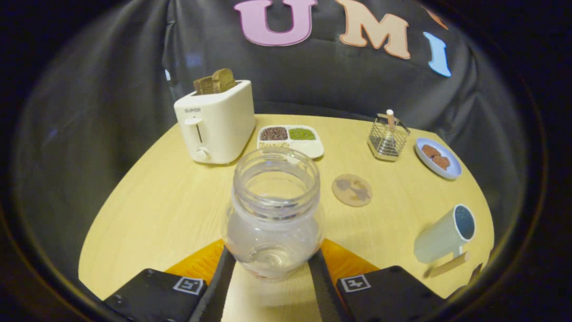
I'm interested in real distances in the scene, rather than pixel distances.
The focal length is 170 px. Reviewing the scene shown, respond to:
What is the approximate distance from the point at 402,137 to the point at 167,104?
84.4cm

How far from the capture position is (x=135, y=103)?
1.389ft

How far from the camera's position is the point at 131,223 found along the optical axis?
21.0 cm

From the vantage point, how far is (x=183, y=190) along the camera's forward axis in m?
0.297

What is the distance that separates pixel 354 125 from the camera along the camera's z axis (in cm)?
56.2

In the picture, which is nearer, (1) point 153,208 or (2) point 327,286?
(2) point 327,286

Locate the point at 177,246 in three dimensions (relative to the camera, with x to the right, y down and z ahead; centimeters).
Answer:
(-16.8, 15.0, 19.9)

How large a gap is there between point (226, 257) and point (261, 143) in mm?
350

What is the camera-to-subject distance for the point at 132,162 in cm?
49.2

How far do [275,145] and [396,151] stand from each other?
1.034 ft

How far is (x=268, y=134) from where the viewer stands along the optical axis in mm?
455

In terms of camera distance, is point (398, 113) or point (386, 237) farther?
point (398, 113)

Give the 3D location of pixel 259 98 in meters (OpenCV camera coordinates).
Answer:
(-0.106, -0.296, 0.667)

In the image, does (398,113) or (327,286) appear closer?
(327,286)

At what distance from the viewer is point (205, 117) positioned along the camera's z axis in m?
0.274

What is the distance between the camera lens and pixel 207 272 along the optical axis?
74 millimetres

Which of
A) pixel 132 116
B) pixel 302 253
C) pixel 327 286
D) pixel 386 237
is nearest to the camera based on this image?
pixel 327 286

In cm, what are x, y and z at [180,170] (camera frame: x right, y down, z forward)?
(-23.9, 2.2, 34.3)

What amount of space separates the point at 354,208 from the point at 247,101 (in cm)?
35.3

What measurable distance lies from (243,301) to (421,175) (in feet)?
1.674

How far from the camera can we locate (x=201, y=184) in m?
0.315

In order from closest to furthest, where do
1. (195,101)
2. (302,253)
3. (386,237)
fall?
(302,253), (386,237), (195,101)

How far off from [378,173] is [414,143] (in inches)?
12.72
